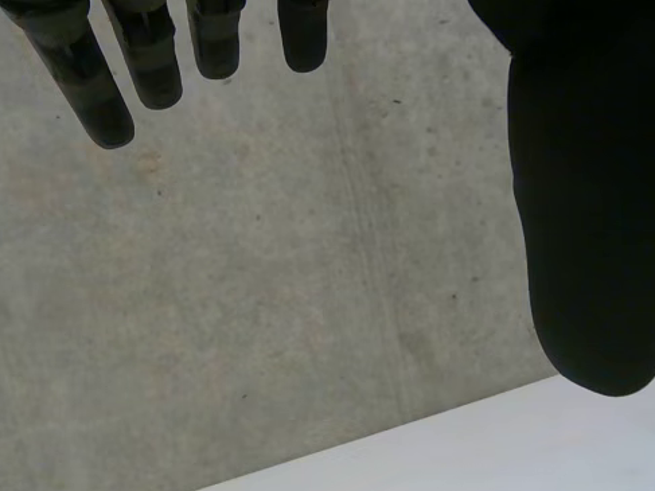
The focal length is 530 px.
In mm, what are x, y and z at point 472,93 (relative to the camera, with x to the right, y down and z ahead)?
(197, -206, 729)

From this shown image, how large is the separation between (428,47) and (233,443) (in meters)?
0.580

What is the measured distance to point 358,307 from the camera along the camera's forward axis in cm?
70.2

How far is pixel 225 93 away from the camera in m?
0.659

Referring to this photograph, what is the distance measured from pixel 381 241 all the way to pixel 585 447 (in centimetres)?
33.8

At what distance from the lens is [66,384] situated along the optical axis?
62.6cm

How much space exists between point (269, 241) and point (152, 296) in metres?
0.160

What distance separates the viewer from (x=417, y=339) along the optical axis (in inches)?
28.37

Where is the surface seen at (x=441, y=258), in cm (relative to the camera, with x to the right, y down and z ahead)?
(15.6, 1.9, 72.5)

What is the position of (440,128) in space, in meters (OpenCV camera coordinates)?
(0.152, -0.157, 0.720)

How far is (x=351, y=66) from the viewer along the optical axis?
2.271 ft

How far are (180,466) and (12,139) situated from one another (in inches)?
17.45

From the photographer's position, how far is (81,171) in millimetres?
625

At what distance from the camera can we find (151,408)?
648 mm

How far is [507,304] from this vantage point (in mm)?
748

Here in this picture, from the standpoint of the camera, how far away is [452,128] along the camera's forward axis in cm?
72.4

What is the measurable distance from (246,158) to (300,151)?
0.069 meters
